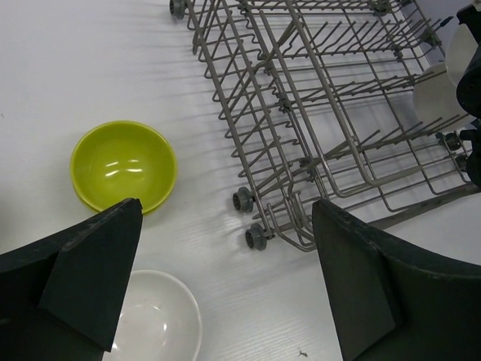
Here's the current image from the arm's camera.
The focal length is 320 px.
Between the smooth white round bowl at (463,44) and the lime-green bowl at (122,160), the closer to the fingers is the lime-green bowl.
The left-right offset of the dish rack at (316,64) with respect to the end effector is 0.068 metres to the right.
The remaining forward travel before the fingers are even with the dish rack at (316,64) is 0.145 metres.
